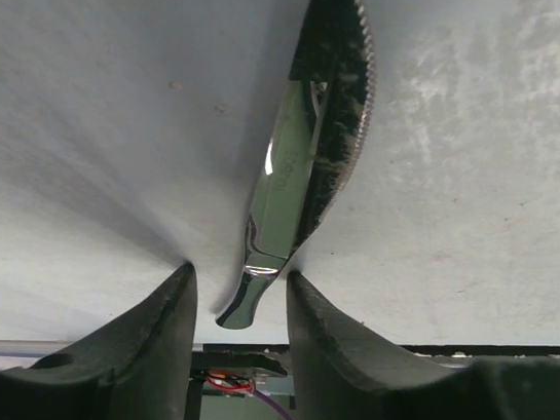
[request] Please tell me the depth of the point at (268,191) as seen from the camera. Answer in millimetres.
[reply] 88
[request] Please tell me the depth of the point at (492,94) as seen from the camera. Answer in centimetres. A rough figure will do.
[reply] 7
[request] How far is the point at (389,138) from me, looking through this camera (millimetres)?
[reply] 76
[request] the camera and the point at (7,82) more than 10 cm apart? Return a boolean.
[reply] False
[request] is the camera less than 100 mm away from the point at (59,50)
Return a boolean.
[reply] True
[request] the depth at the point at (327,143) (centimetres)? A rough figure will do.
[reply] 7
